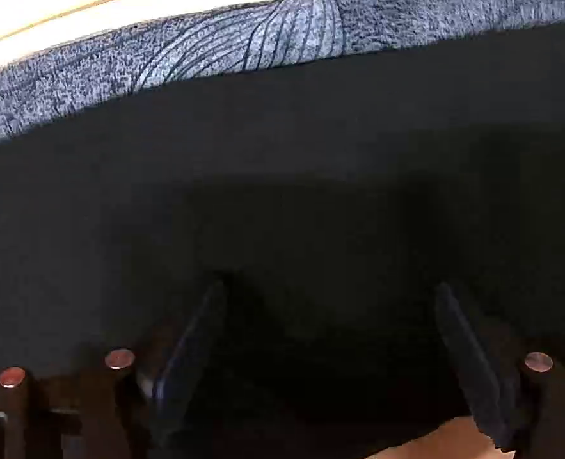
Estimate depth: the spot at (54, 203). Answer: 12.5 cm.
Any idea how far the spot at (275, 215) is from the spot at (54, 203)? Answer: 8.0 cm.
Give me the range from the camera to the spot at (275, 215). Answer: 12.5 cm.
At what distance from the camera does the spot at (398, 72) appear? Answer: 13.1 cm.
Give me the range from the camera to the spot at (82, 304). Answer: 12.0 cm.
